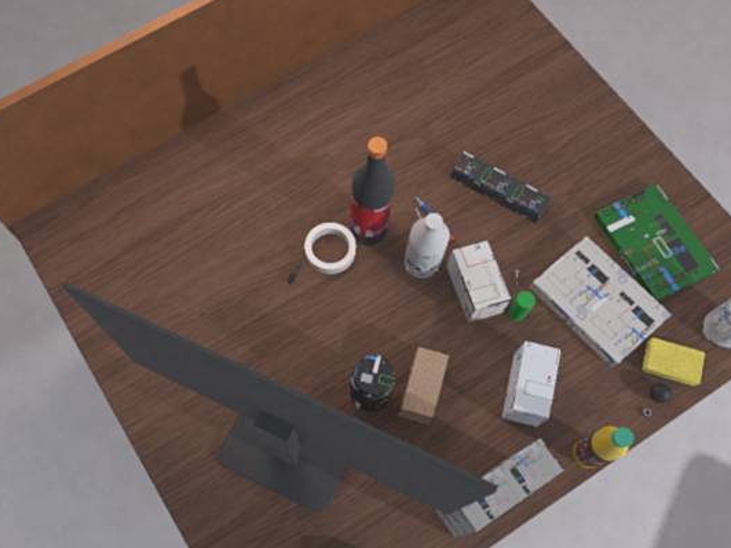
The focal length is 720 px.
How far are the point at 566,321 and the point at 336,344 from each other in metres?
0.438

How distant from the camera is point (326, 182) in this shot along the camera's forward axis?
1502 mm

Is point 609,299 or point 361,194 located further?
point 609,299

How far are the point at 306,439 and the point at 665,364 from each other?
0.689 metres

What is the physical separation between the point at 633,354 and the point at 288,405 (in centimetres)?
76.5

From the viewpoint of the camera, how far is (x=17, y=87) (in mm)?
2479

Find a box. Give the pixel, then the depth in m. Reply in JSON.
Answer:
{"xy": [478, 281], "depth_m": 1.349}

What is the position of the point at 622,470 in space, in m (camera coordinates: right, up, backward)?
(0.724, -0.555, -2.071)

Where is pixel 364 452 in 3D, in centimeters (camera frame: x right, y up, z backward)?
(-0.2, -24.1, -96.8)

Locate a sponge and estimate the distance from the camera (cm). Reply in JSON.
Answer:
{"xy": [672, 362], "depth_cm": 135.7}

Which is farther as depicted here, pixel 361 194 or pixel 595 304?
pixel 595 304

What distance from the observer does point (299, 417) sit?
0.957 meters

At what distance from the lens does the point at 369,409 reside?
1.297 metres

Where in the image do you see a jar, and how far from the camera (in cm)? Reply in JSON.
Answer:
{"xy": [372, 383], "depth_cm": 121.1}

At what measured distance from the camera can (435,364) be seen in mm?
1296

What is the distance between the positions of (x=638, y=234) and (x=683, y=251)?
0.089 meters

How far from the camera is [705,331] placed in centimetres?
139.9

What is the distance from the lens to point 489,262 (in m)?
1.365

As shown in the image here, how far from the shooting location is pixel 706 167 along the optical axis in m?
2.464
